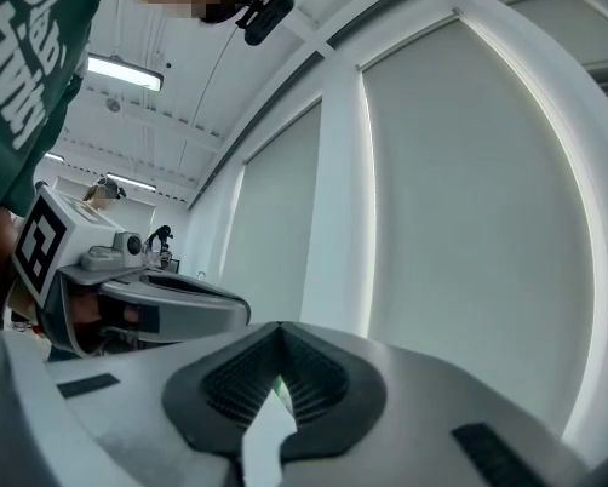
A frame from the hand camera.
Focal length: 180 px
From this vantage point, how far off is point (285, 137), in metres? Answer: about 1.39 m
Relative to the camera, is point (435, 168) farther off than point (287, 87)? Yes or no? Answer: no
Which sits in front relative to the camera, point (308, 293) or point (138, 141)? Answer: point (308, 293)
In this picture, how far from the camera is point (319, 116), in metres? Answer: about 1.10 m
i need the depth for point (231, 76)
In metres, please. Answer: about 1.22 m
